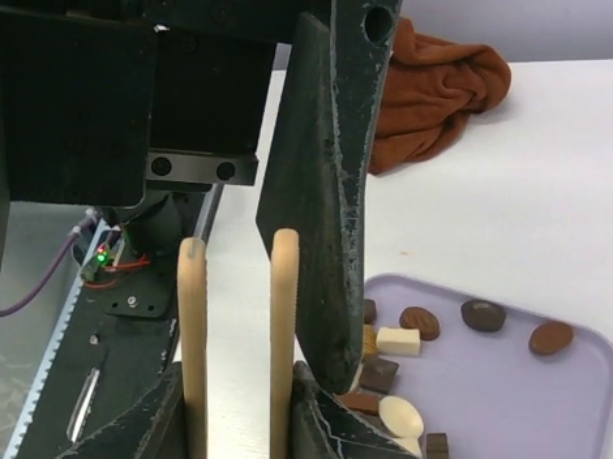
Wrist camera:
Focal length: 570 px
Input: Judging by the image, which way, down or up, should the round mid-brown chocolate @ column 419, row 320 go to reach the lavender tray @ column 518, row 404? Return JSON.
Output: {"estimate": "down"}
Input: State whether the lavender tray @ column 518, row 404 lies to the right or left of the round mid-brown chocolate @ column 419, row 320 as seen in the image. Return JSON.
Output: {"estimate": "right"}
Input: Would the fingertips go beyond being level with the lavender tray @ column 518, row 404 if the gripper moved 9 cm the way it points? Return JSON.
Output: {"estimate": false}
